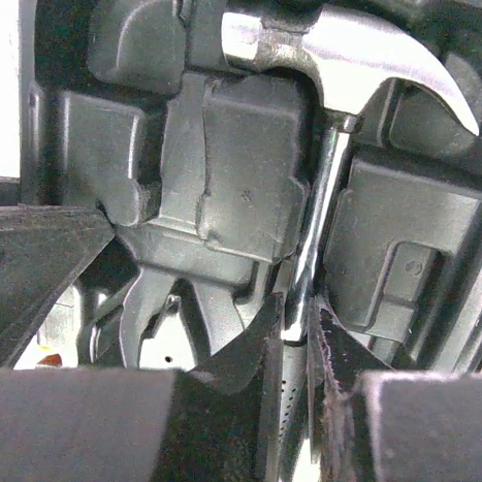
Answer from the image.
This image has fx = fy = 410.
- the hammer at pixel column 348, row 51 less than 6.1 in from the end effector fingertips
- yes
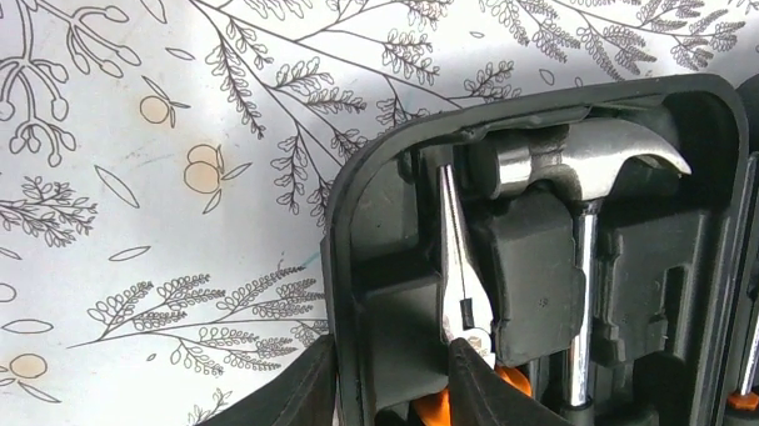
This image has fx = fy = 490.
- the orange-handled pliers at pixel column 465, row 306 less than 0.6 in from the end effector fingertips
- no
